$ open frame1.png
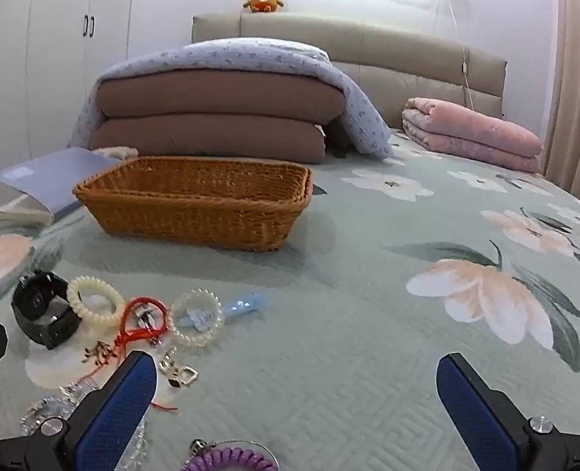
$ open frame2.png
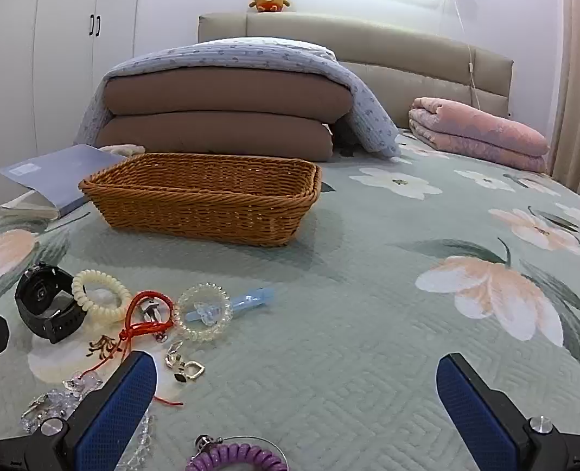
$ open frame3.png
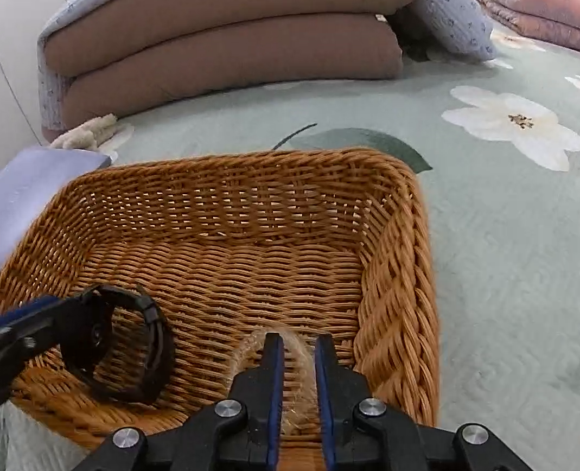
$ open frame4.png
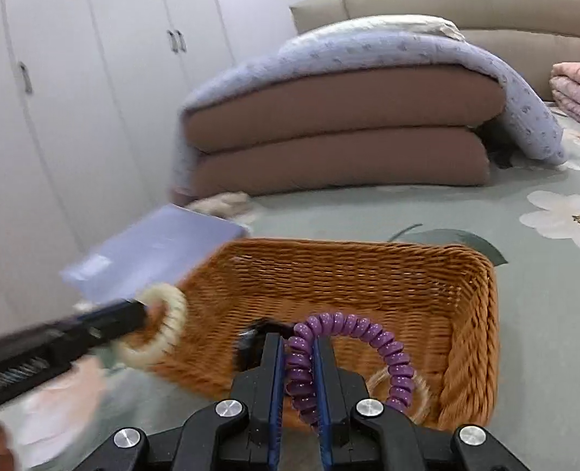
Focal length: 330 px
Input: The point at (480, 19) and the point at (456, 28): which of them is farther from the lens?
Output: The point at (480, 19)
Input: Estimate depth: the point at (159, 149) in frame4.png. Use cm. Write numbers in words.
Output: One hundred forty centimetres
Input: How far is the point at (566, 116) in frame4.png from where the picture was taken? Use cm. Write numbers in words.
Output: Eighty-nine centimetres
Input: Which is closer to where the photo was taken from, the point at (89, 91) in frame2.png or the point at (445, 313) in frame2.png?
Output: The point at (445, 313) in frame2.png
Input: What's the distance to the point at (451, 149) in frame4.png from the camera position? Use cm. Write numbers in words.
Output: Fifty-one centimetres
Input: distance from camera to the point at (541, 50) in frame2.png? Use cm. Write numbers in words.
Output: One hundred fifty-three centimetres
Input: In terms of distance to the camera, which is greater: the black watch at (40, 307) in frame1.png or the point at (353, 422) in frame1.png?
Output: The black watch at (40, 307) in frame1.png
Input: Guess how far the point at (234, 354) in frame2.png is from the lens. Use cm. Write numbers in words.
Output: Twenty-two centimetres
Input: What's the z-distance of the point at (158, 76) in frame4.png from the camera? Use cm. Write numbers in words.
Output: One hundred thirty-six centimetres
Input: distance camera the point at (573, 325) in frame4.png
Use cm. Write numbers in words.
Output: Twenty-two centimetres
